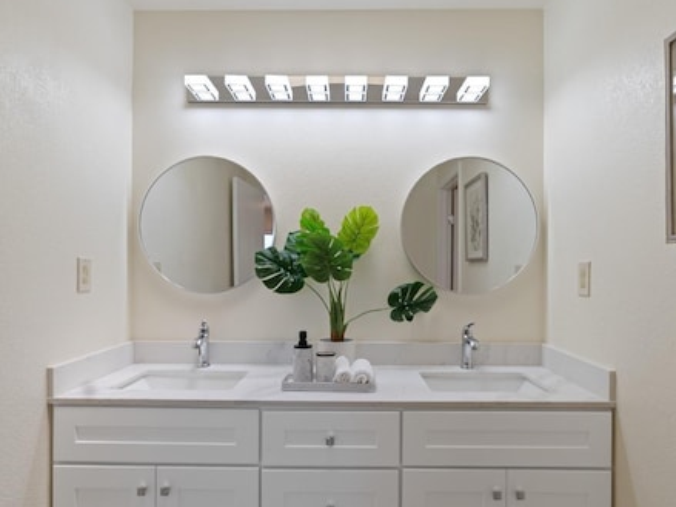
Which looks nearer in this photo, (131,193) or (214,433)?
(214,433)

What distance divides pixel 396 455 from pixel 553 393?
0.57 metres

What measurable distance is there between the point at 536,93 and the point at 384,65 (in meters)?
0.65

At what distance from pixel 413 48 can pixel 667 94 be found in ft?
3.78

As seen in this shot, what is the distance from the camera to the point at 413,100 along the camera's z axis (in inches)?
85.8

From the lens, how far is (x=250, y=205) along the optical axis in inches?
86.6

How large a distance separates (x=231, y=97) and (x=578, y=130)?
4.48 ft

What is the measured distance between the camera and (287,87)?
2.14 meters

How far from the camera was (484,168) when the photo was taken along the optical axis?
7.16 feet

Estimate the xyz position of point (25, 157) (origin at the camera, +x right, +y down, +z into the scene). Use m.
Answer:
(-0.88, -0.27, 1.48)

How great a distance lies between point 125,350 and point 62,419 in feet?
1.71

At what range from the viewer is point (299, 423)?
5.27 feet

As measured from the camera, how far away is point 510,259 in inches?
84.8

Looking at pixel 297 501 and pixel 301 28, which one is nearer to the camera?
pixel 297 501

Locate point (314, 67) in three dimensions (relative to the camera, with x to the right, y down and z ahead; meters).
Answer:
(-0.10, -0.78, 2.20)

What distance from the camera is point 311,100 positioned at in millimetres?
2184

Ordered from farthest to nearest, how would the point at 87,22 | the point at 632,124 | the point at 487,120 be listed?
1. the point at 487,120
2. the point at 87,22
3. the point at 632,124

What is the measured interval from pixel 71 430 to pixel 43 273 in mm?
499

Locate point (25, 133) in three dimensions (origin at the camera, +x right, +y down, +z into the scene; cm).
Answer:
(-88, -34, 148)

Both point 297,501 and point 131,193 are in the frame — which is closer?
point 297,501

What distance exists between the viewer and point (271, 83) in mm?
2121

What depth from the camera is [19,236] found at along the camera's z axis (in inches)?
56.7

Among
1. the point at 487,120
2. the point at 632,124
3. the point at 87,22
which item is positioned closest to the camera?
the point at 632,124
